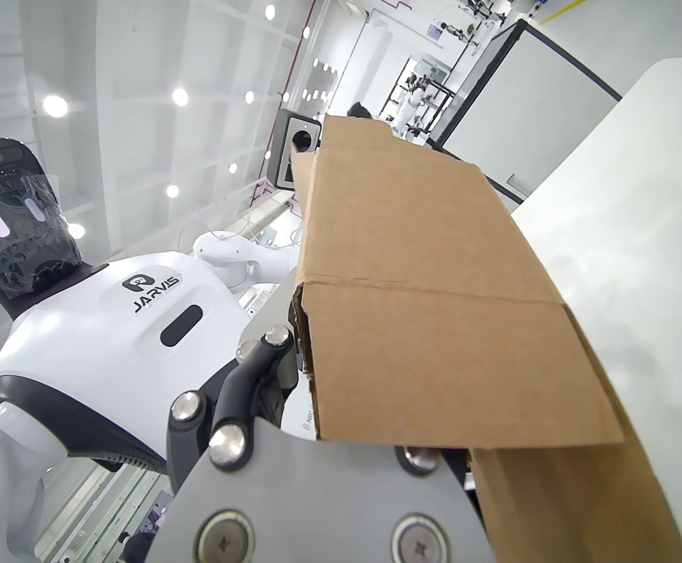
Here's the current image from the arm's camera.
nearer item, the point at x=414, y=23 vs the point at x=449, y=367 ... point at x=449, y=367
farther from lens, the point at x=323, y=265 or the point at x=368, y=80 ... point at x=368, y=80
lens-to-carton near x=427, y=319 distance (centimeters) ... 7
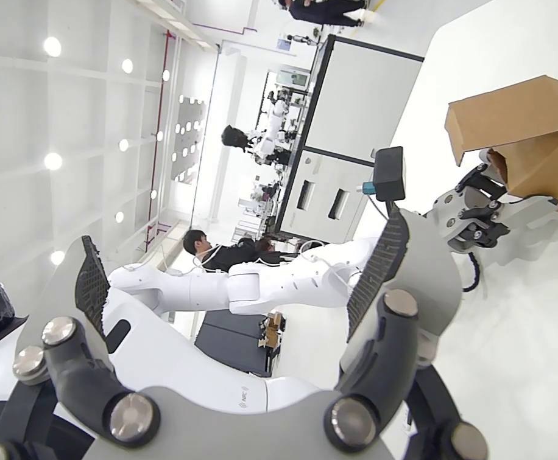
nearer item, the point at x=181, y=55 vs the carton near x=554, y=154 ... carton near x=554, y=154
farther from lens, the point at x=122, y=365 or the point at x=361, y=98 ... point at x=361, y=98
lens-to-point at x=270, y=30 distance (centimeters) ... 576
